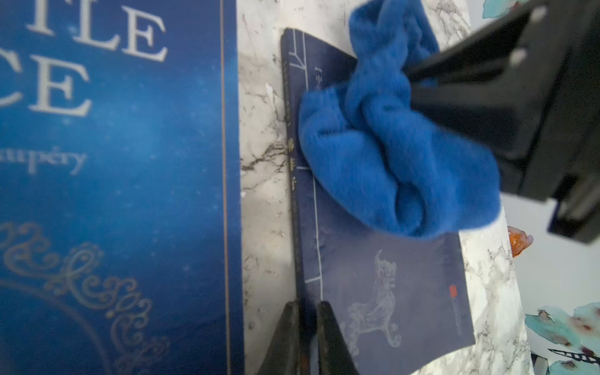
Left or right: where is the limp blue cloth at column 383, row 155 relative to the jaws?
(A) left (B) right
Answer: B
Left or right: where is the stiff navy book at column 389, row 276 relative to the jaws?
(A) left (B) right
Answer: B
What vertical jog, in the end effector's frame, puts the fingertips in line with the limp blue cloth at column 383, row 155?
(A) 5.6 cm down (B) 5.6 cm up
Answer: B
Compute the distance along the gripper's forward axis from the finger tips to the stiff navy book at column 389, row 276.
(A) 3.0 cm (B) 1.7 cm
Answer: A
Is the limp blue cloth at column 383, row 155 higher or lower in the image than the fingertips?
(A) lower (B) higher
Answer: B
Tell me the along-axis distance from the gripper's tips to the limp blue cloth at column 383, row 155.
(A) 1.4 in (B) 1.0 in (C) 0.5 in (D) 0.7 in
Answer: A
